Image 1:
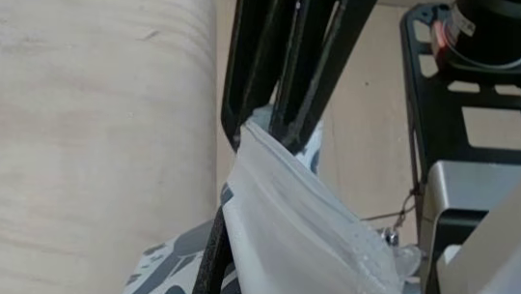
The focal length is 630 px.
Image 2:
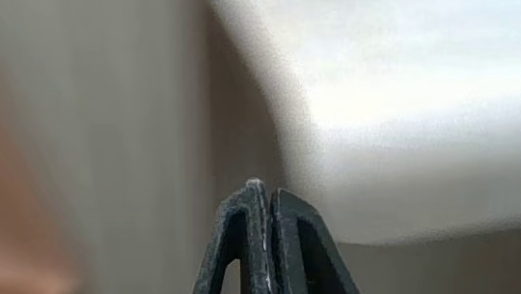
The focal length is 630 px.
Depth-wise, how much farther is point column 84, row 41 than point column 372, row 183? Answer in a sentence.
It's 32.4 centimeters farther away.
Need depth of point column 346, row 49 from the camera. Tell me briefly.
32.2 centimeters from the camera.
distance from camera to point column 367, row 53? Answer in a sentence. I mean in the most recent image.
It's 32.1 centimeters away.
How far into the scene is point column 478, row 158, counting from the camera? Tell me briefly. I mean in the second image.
Estimated at 30.4 centimeters.
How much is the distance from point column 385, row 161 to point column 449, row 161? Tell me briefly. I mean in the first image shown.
approx 79.4 centimeters
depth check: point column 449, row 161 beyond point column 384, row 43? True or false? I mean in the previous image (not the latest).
False
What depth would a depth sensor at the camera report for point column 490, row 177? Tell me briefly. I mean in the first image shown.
Approximately 58.3 centimeters.
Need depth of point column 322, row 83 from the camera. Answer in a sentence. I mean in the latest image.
That's 29.5 centimeters.
